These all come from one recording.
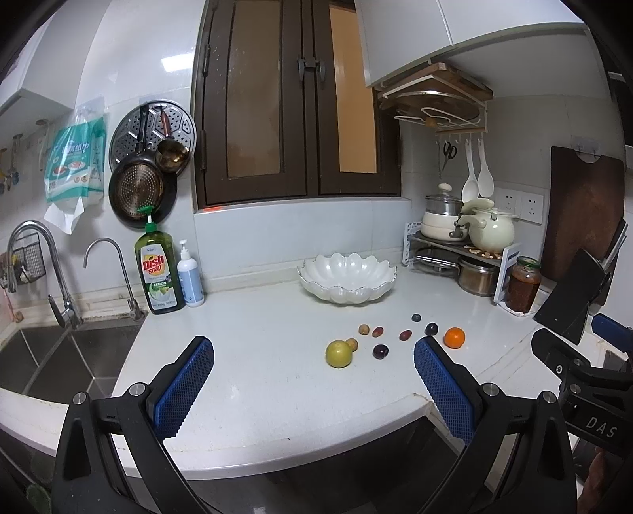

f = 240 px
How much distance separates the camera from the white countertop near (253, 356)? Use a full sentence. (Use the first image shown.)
The distance between the lens and the white countertop near (253, 356) is 442 millimeters.
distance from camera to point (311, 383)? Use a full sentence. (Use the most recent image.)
From where the picture was taken, point (311, 383) is about 373 millimeters away.
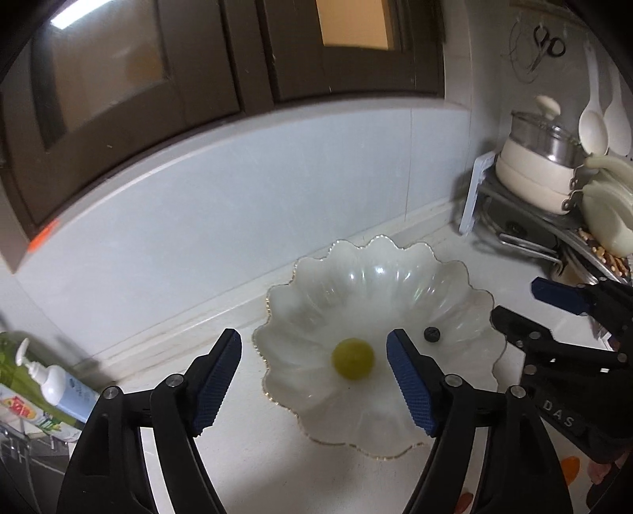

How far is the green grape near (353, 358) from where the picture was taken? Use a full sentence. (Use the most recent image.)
In camera coordinates, the green grape near (353, 358) has a depth of 243 millimeters.
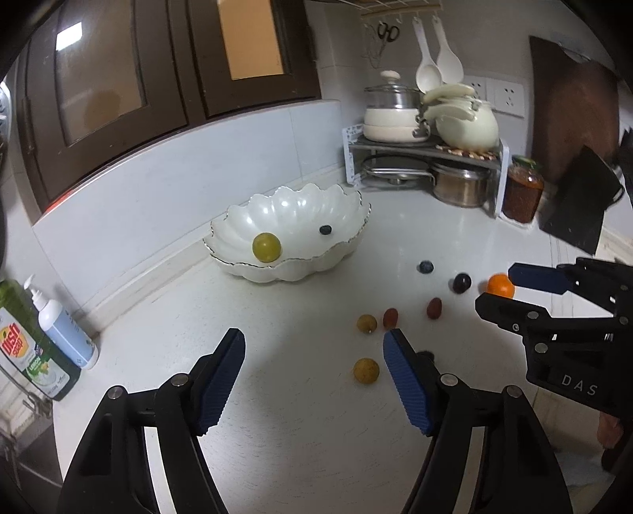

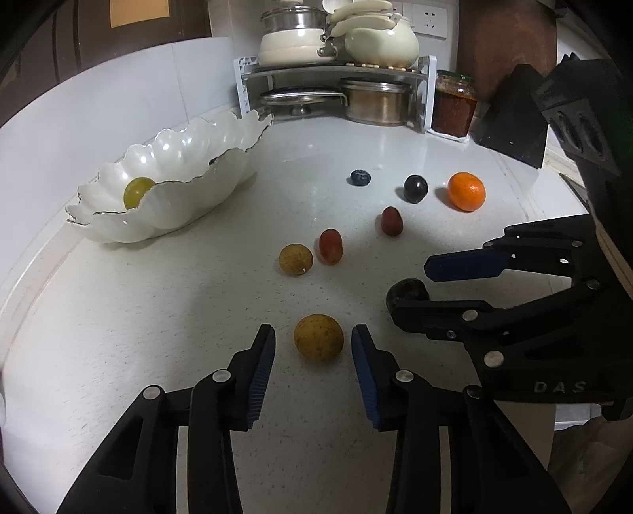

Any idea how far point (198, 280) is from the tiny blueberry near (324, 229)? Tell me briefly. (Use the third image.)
Straight-line distance, point (198, 280) to the tiny blueberry near (324, 229): 253 millimeters.
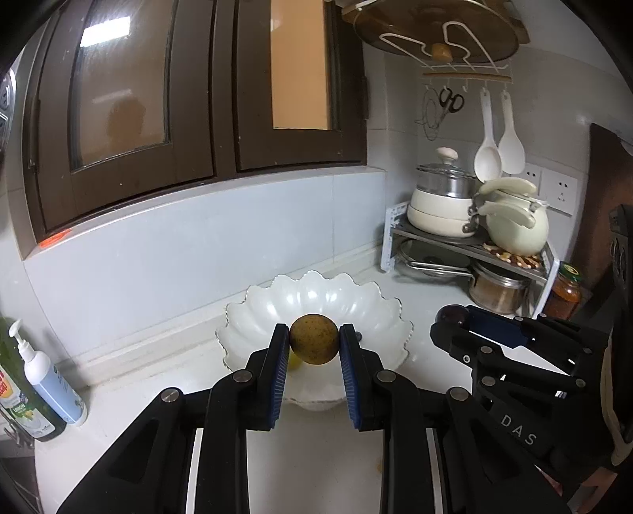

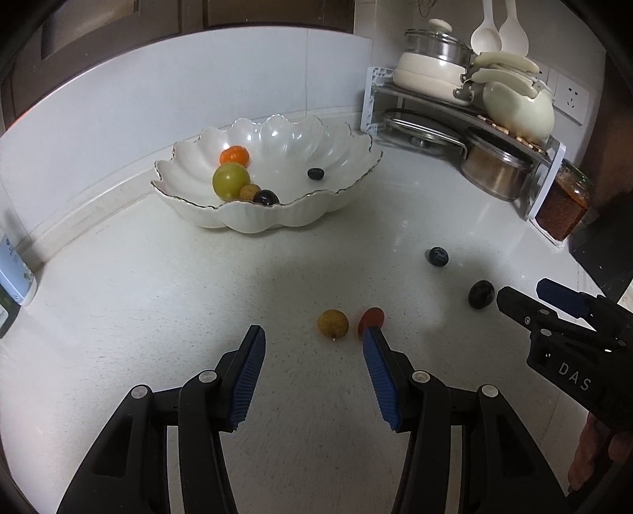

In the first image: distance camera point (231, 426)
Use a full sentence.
Point (231, 426) lies at roughly 283 millimeters from the camera.
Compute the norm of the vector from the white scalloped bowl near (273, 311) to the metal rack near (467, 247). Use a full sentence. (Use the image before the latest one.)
Taking depth into account, the white scalloped bowl near (273, 311) and the metal rack near (467, 247) are 408 millimeters apart.
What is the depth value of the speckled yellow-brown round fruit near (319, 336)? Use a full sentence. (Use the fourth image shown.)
The range from the camera to the speckled yellow-brown round fruit near (319, 336) is 121 millimeters.
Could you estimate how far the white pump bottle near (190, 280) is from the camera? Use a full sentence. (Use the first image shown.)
The distance between the camera and the white pump bottle near (190, 280) comes out to 602 millimeters.
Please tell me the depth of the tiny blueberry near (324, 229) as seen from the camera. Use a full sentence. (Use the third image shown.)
The estimated depth of the tiny blueberry near (324, 229) from the camera is 443 millimeters.
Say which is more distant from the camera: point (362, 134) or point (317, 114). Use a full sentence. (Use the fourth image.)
Of point (362, 134) and point (317, 114), the one sitting further away is point (317, 114).
